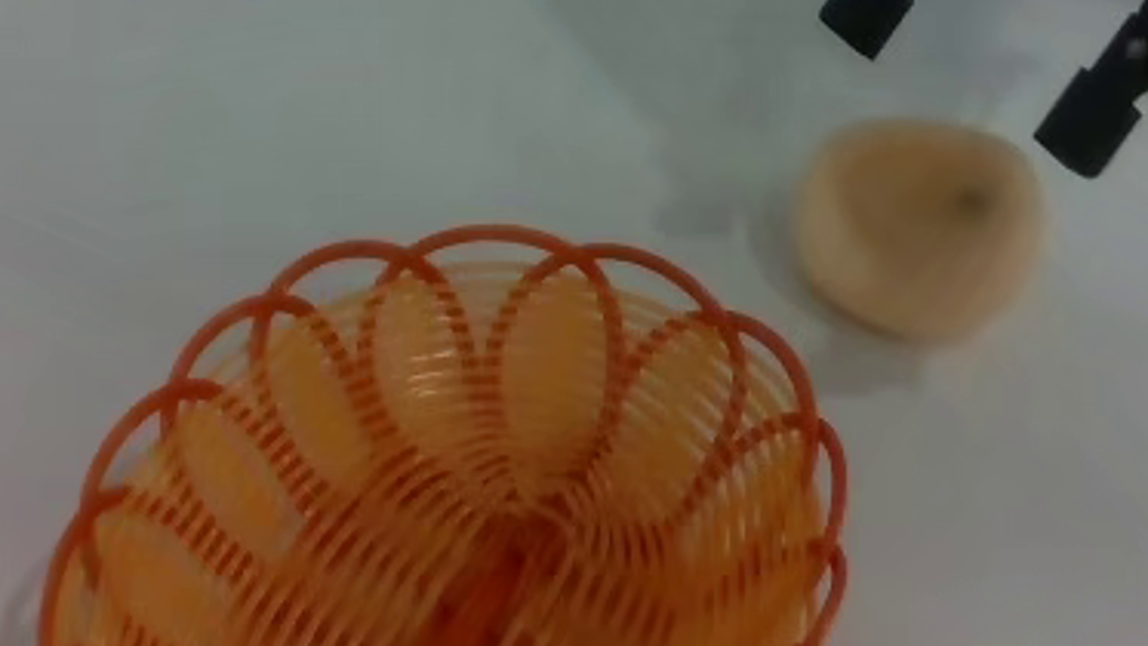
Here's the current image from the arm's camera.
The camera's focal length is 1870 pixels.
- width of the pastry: 0.07 m
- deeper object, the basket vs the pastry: The pastry
